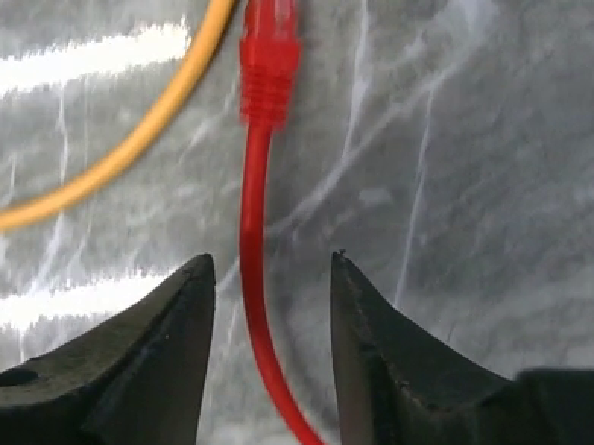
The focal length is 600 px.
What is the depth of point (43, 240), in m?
0.17
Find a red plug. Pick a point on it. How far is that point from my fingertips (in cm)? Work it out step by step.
Where the fingertips would meet: at (269, 271), depth ≈ 14.9 cm
Red plug: at (271, 44), depth ≈ 14.3 cm
Ahead = object depth - fingertip depth = 14.3 - 14.9 = -0.6 cm
Right of the fingertips ≈ 0.1 cm
Down from the fingertips ≈ -5.5 cm
Straight-line distance = √(ahead² + right² + down²) = √((-0.6)² + 0.1² + (-5.5)²) = 5.5 cm
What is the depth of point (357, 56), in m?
0.15
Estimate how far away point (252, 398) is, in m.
0.18
